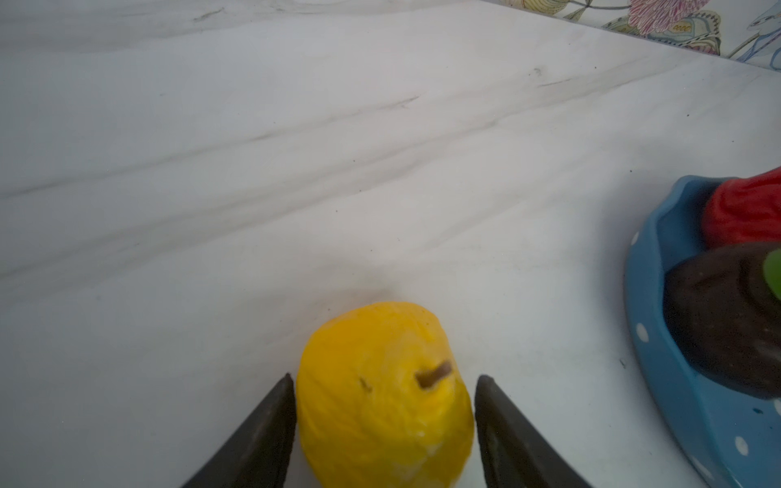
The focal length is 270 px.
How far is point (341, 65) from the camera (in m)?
0.170
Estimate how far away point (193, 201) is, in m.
0.119
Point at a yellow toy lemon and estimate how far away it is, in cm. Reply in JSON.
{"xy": [386, 424], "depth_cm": 6.8}
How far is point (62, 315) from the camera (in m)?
0.095
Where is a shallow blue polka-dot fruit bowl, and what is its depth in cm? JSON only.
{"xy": [692, 405], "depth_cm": 11.0}
